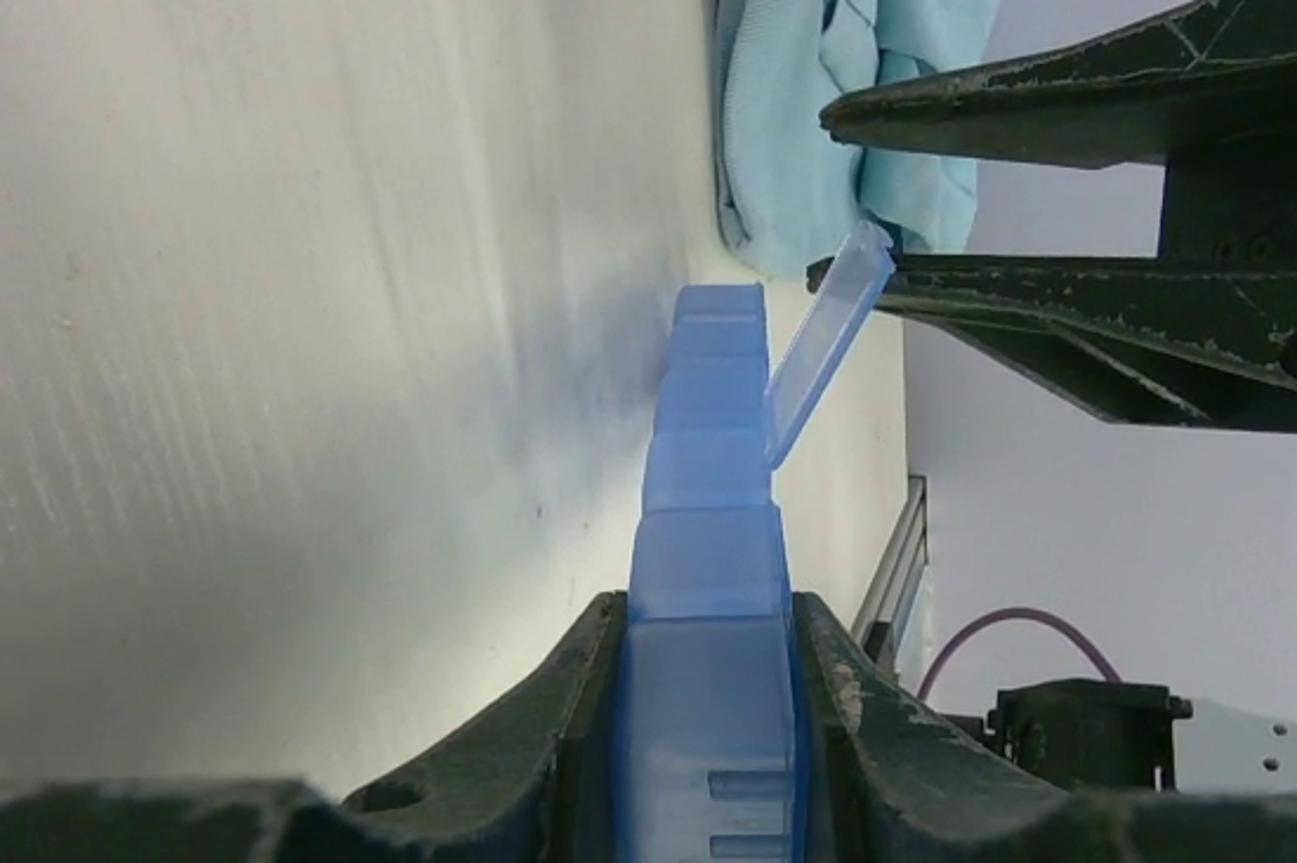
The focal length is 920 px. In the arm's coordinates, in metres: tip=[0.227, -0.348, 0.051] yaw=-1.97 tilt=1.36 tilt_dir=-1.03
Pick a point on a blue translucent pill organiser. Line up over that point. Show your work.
Blue translucent pill organiser: pixel (710, 717)
Spot straight below the gripper: (470, 603)
Offset right in the picture ≈ -0.036 m, after correcting for the viewing angle (in raw pixels, the point is right of the landing spot)
Offset up in the picture ≈ -0.010 m
Picture right, in the arm's axes = (cos(yaw), sin(yaw)) = (cos(-1.97), sin(-1.97)) = (-0.389, -0.921)
Picture up, in the arm's axes = (-sin(yaw), cos(yaw)) = (0.921, -0.389)
Move = offset right × picture right + offset up × picture up = -0.036 × (-0.389, -0.921) + (-0.010) × (0.921, -0.389) = (0.005, 0.037) m
New position = tip + move = (0.227, -0.348) + (0.005, 0.037) = (0.232, -0.311) m
Distance to move = √(0.005² + 0.037²) = 0.037 m
Lined up before moving (within 0.02 m)? 0.037 ≥ 0.02, so no
